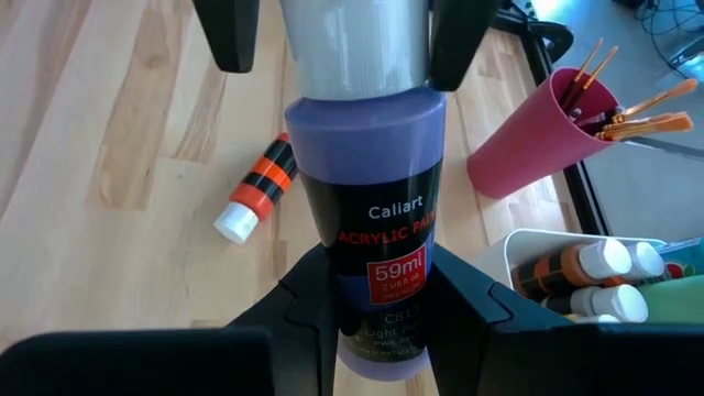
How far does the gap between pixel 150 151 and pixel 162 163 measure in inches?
0.59

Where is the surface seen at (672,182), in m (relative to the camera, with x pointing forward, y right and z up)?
(1.957, 1.782, 0.071)

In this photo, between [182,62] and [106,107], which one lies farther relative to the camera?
[182,62]

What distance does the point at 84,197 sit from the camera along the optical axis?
0.880ft

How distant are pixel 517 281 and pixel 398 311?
0.302m

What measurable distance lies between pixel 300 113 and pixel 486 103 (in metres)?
0.439

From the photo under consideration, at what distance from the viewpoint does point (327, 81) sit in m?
0.061

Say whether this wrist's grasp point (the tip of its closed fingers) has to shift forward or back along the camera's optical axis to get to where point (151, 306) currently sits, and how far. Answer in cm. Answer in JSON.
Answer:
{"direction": "forward", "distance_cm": 14.3}

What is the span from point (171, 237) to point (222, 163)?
7.6 cm

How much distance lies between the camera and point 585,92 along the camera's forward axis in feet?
1.033

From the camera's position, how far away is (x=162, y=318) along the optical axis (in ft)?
0.823

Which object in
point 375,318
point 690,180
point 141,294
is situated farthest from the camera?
point 690,180

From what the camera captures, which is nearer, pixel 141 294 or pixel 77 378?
pixel 77 378

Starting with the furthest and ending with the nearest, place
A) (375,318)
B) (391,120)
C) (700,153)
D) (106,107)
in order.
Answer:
1. (700,153)
2. (106,107)
3. (375,318)
4. (391,120)

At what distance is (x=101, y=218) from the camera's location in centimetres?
26.6

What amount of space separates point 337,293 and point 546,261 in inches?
11.42

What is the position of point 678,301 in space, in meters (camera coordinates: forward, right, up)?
(0.242, 0.224, -0.073)

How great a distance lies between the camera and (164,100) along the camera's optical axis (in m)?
0.321

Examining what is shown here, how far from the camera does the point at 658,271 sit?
0.272 m

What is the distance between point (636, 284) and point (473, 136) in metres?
0.213

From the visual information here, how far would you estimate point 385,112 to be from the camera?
0.061 m

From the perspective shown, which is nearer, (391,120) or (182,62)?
(391,120)

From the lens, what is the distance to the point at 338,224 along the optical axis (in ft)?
0.241

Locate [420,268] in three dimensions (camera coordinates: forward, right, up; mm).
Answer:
(81, 16, -17)

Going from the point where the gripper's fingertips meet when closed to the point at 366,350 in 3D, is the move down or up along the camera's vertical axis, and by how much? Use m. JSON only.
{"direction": "down", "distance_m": 0.021}

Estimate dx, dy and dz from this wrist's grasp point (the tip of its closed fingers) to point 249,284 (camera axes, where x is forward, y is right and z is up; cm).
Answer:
(16.9, -8.9, -5.1)

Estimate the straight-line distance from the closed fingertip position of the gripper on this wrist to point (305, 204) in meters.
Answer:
0.218
